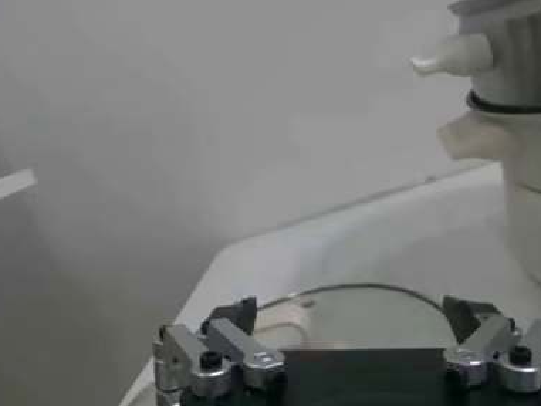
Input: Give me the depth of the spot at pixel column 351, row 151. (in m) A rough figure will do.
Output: 0.66
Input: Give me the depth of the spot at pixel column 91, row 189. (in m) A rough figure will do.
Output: 0.75
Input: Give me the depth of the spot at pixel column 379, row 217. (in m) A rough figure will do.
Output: 0.60
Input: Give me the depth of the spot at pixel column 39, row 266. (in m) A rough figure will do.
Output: 0.81
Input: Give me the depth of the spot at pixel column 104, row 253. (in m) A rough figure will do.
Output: 0.78
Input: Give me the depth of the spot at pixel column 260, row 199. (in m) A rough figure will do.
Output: 0.71
